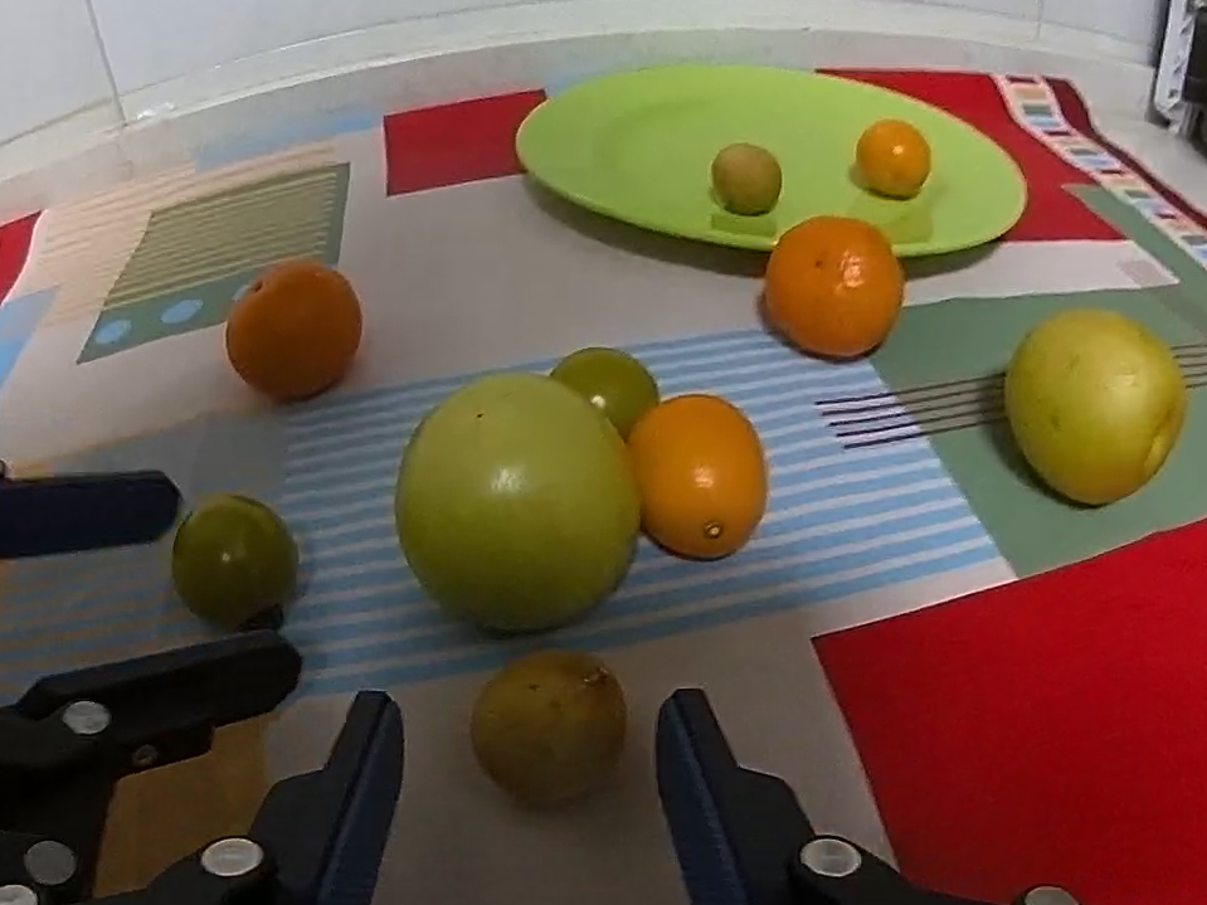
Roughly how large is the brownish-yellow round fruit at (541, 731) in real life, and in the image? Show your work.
Actual size: about 2.6 cm
Opposite edges: (474, 751), (628, 707)
Size in the image = sqrt((628 - 474)^2 + (751 - 707)^2) = 160 px
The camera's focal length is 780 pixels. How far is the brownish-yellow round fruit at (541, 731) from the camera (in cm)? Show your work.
Distance = focal length * actual size / size in the image = 780 * 2.6 / 160 = 12.7 cm
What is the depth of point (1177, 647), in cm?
13.1
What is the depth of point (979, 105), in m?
0.356
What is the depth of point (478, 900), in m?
0.119
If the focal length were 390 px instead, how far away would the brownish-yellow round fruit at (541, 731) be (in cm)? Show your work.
Distance = focal length * actual size / size in the image = 390 * 2.6 / 160 = 6.3 cm
